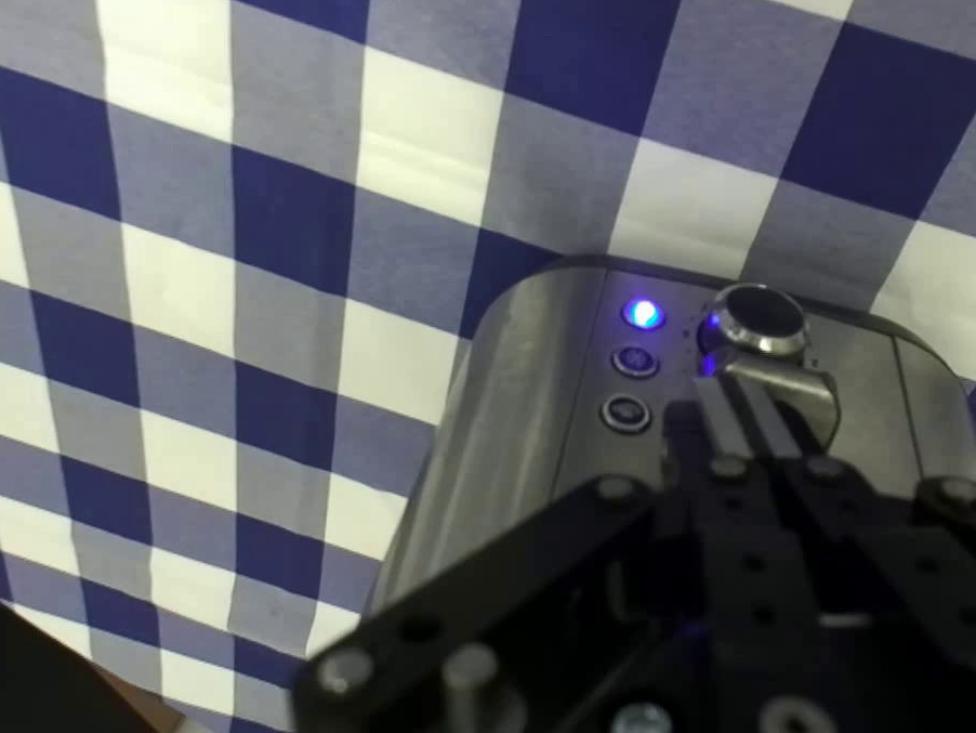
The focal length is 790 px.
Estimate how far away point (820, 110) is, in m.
0.209
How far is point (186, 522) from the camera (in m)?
0.356
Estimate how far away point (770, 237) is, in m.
0.231
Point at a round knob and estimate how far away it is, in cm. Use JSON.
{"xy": [757, 323], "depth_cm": 19.1}
